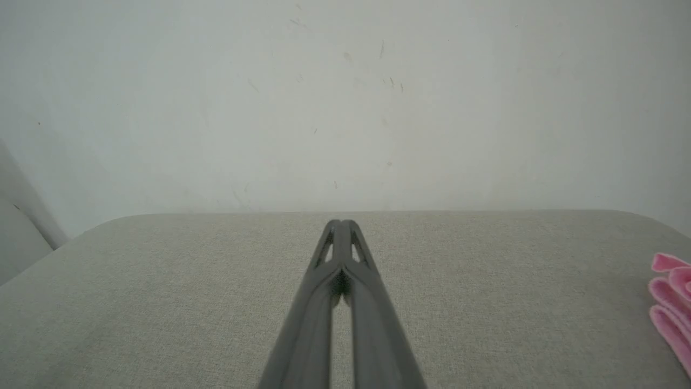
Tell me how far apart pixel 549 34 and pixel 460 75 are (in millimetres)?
146

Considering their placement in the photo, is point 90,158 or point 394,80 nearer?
point 394,80

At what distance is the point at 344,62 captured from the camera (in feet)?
1.608

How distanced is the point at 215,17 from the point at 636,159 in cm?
84.2

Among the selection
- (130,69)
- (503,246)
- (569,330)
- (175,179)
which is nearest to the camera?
(569,330)

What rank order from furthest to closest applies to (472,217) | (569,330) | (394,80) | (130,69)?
(130,69) → (394,80) → (472,217) → (569,330)

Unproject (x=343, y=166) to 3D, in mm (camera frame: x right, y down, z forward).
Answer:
(-2, -61, 592)

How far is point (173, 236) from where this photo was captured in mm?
453

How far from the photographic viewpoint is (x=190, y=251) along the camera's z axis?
39.7 cm

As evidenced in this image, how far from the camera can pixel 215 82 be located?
54.6cm

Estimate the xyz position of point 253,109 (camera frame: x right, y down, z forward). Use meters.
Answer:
(-0.191, -0.178, 0.561)

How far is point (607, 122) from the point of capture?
0.464 meters

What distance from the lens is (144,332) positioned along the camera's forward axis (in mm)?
270

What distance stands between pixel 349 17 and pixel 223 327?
0.494m

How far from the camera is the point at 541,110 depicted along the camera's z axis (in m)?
0.474

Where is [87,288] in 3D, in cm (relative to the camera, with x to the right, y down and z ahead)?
(-34.4, 12.7, 34.4)

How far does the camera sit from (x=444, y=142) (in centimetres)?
53.1

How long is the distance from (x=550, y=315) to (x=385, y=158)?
0.389 m

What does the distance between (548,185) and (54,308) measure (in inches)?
32.85

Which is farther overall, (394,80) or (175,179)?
(175,179)

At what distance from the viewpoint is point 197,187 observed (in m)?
0.688

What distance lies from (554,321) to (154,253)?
1.700ft

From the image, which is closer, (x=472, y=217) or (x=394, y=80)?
(x=472, y=217)
